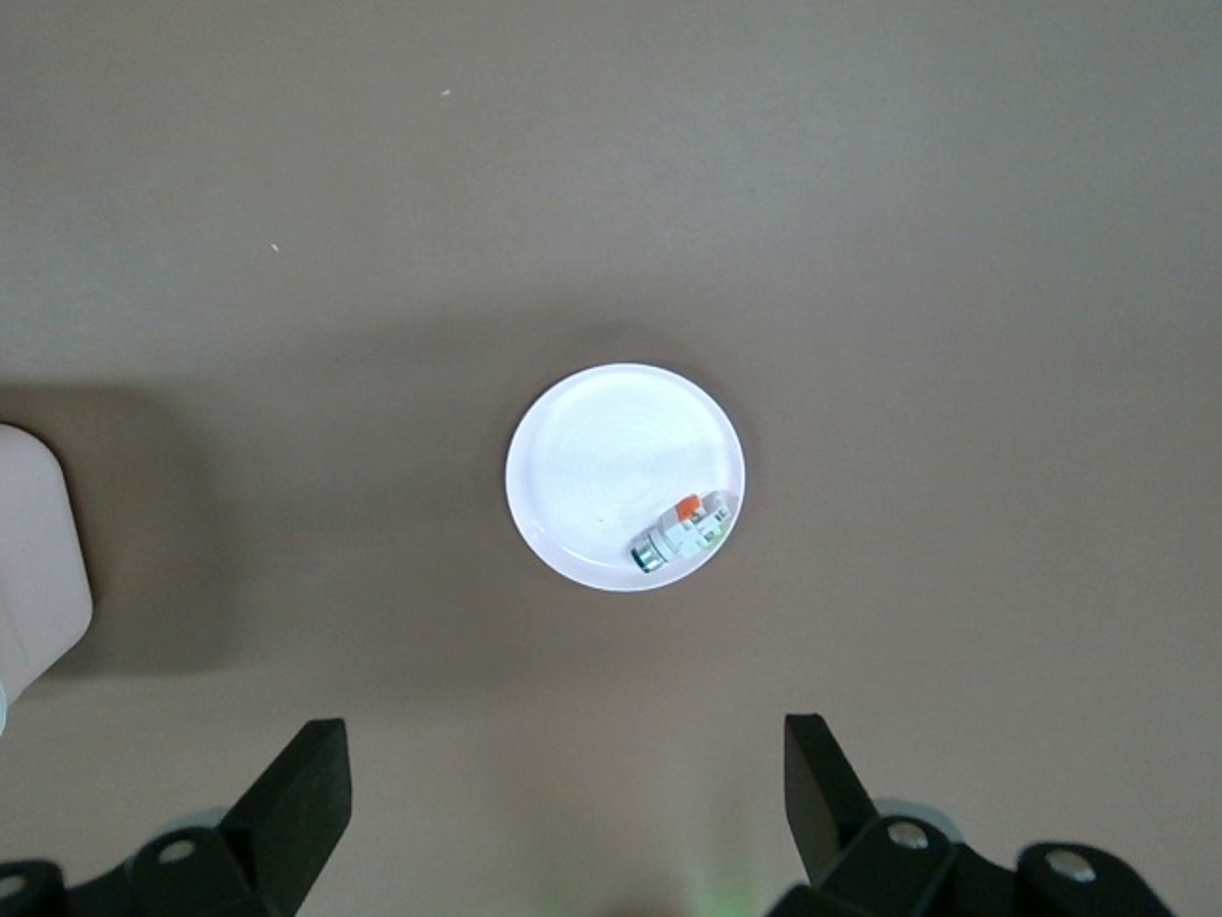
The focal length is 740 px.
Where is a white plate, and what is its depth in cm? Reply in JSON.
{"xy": [621, 438], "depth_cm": 57.9}
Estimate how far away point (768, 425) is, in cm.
58.1
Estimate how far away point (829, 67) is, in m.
0.511
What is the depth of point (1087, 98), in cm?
51.5
